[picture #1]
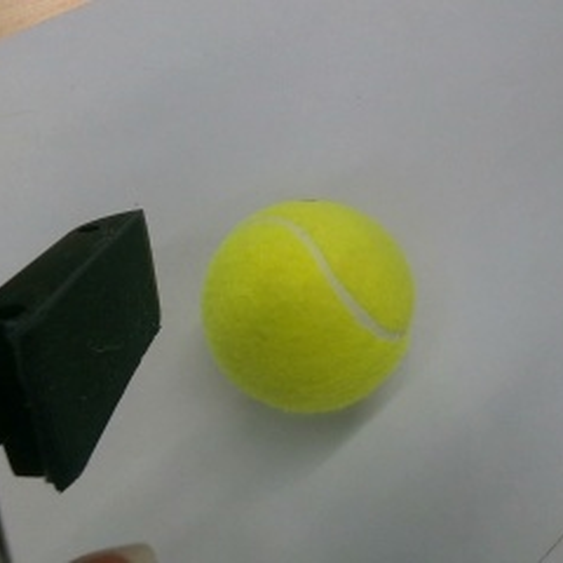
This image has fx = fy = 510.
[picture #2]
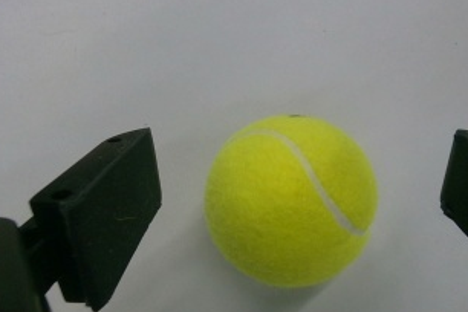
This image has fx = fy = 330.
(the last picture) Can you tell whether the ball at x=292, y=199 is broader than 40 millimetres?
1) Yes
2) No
1

